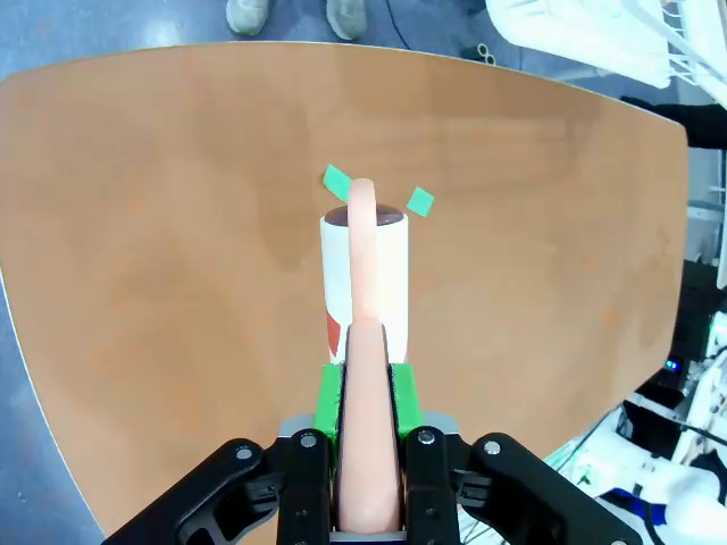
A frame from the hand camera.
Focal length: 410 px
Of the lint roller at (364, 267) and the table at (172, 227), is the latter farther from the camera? yes
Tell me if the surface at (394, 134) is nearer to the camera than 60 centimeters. yes
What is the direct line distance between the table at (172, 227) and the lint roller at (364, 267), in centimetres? 20.5 centimeters
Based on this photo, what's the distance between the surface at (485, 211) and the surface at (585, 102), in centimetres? I get 26.3 centimeters.
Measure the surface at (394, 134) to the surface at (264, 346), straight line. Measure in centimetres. 22.4 centimeters or so.
